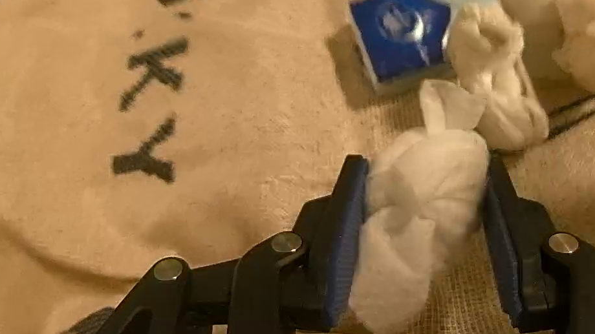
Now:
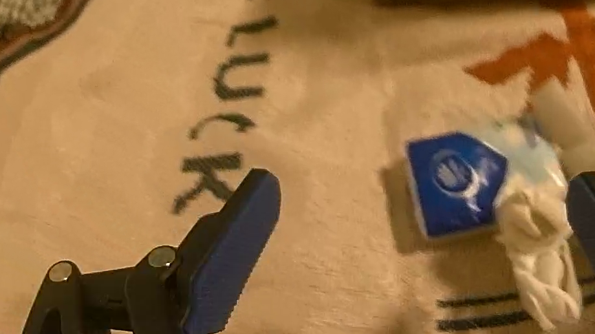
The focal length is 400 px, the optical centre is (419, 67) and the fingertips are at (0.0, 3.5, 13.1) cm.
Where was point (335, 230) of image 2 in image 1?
[285, 91]
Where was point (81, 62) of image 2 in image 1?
out of view
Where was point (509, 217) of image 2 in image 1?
[458, 39]
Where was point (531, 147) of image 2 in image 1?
out of view
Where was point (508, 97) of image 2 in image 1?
out of view
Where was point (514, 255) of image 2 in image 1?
[469, 78]
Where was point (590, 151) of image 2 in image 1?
out of view
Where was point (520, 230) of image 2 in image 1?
[472, 49]
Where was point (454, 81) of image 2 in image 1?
out of view
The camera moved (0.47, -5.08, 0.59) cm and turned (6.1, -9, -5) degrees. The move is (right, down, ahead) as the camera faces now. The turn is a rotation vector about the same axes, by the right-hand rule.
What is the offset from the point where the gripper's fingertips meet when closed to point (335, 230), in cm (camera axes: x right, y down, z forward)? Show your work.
Same point in image 1: (285, 91)
Lens distortion: too large to triangulate
Depth ≈ 17.6 cm
Right of the camera ≈ -4.0 cm
Down from the camera ≈ 7.8 cm
Offset = (right, down, depth) − fingertips = (-4.0, 7.8, 17.6) − (0.0, 3.5, 13.1) = (-4.0, 4.3, 4.5) cm
If I closed now, would that point be between the fingertips? no
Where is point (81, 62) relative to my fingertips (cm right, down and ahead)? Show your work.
Same point in image 1: out of view, so can't triangulate
Depth ≈ 20.0 cm
Right of the camera ≈ -23.1 cm
Down from the camera ≈ -0.3 cm
Offset = (right, down, depth) − fingertips = (-23.1, -0.3, 20.0) − (0.0, 3.5, 13.1) = (-23.1, -3.8, 6.9) cm
If I closed now, would that point be between the fingertips? no
